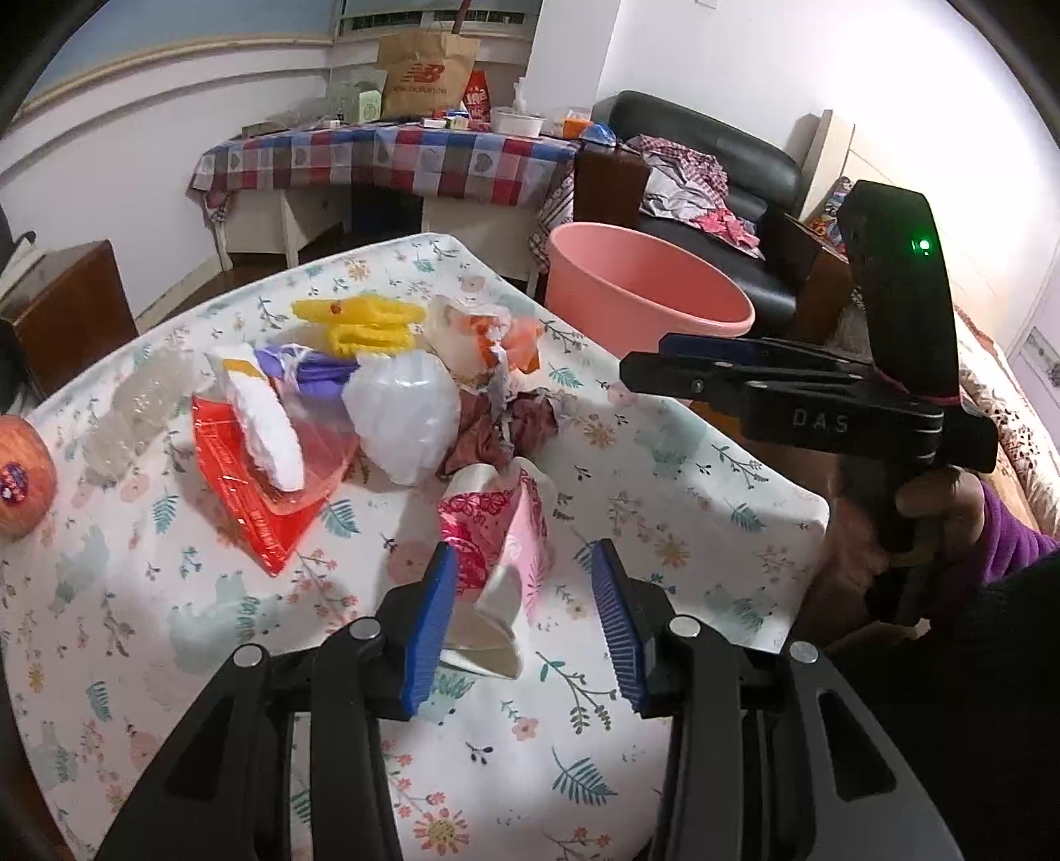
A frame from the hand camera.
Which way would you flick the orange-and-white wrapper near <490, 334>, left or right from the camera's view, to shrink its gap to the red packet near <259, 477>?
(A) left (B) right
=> A
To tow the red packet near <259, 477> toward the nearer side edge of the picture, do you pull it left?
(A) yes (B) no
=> A
